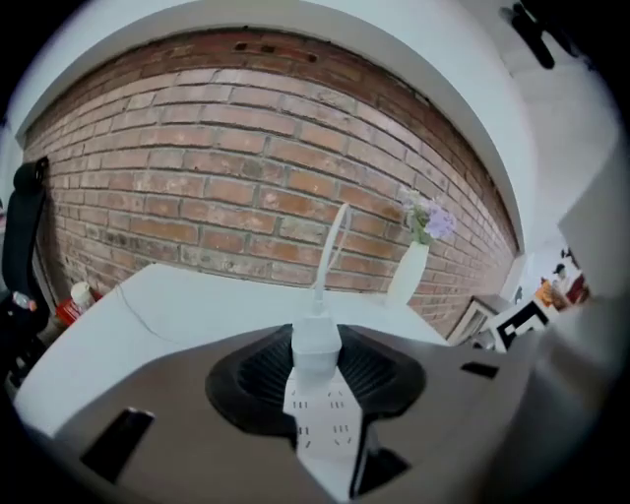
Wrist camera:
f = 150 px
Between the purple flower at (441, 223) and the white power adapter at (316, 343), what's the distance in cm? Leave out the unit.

38.2

